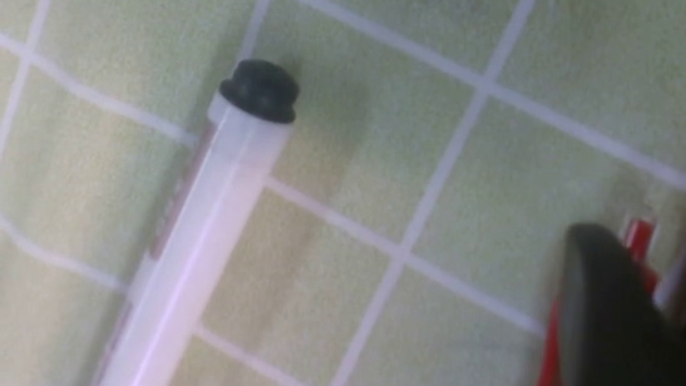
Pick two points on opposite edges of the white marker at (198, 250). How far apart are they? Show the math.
True size: about 1.5 cm
Edges: (161, 235), (226, 262)
Size in pixels = sqrt((226 - 161)^2 + (262 - 235)^2) = 70 px
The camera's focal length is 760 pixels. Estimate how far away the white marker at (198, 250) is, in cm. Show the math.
Depth = focal length * true size / size in pixels = 760 * 1.5 / 70 = 16.3 cm
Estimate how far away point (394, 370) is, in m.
0.165
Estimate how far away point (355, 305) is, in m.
0.165
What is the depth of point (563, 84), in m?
0.147
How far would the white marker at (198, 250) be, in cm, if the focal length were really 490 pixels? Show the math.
Depth = focal length * true size / size in pixels = 490 * 1.5 / 70 = 10.5 cm
